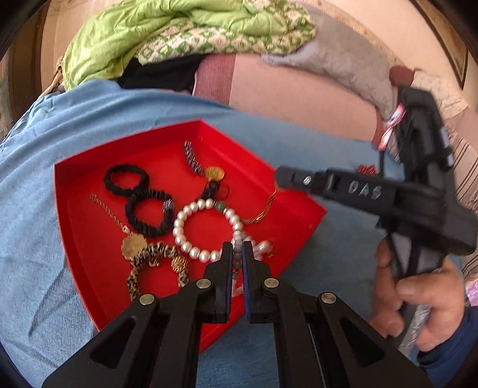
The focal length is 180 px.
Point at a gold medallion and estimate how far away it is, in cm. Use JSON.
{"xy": [213, 173], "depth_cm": 23.4}
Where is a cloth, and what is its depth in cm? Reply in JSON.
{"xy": [355, 62], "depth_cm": 44.3}
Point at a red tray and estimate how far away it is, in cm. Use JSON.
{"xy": [92, 237], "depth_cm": 13.2}
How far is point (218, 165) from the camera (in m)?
0.257
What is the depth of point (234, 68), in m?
0.423
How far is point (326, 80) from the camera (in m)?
0.483
